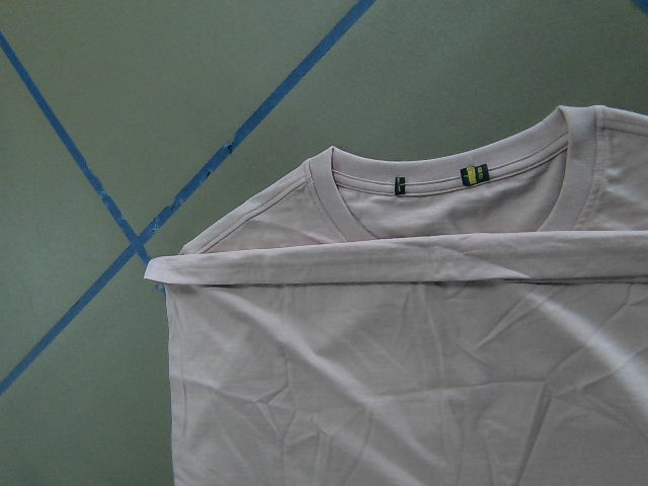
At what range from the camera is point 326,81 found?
347 mm

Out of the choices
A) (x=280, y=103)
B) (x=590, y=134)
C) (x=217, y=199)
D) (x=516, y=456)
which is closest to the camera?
(x=590, y=134)

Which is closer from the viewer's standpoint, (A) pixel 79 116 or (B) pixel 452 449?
(B) pixel 452 449

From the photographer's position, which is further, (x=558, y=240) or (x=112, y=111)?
(x=112, y=111)

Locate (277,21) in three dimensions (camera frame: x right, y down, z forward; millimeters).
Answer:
(-37, -169, 361)

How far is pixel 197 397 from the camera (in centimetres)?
39.3

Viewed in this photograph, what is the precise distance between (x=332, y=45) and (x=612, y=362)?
11.17 inches

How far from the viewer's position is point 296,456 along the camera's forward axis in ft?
1.185

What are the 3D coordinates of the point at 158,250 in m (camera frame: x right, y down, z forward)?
(-0.146, 0.008, 0.409)

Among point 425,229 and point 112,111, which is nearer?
point 425,229

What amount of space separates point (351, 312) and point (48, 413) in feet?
1.111

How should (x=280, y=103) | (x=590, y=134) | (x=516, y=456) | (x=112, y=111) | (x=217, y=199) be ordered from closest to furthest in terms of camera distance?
1. (x=590, y=134)
2. (x=516, y=456)
3. (x=280, y=103)
4. (x=217, y=199)
5. (x=112, y=111)

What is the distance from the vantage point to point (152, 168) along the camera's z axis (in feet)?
1.346

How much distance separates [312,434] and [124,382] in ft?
0.615

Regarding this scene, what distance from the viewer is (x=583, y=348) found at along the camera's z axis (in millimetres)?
289

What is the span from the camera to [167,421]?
0.408 metres

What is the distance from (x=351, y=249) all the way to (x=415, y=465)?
158 mm

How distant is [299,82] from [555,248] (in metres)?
0.215

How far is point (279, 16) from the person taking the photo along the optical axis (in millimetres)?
360

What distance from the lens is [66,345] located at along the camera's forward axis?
17.78 inches

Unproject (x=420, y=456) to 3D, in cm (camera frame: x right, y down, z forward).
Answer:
(6.7, 15.0, 32.7)

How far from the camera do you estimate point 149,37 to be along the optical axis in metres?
0.409

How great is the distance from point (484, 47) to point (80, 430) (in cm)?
47.9
